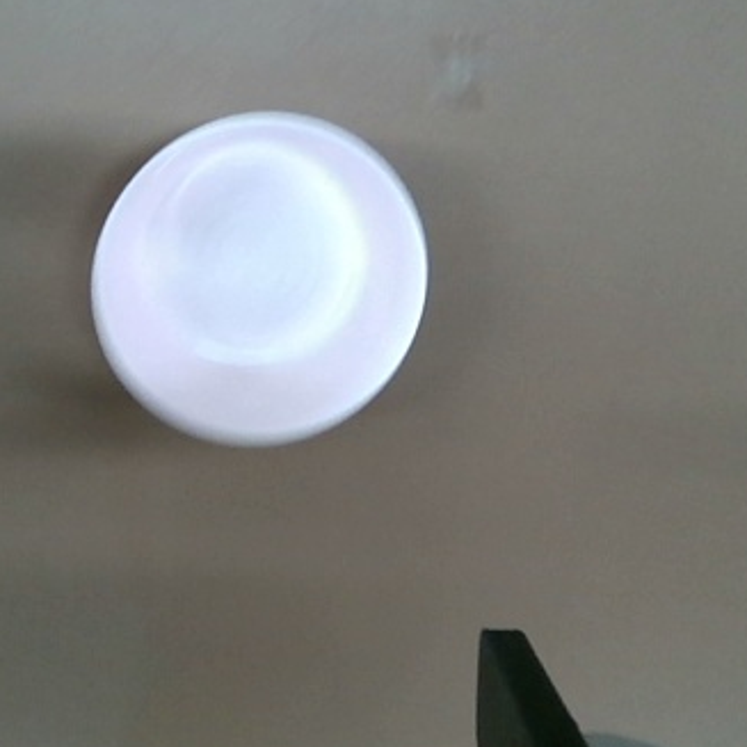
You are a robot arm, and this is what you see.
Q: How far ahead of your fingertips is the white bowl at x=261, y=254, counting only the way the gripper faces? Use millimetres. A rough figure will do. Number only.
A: 194
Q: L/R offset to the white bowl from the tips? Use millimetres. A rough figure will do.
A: 4 right
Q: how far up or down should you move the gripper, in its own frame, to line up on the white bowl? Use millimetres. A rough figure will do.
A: 68 up
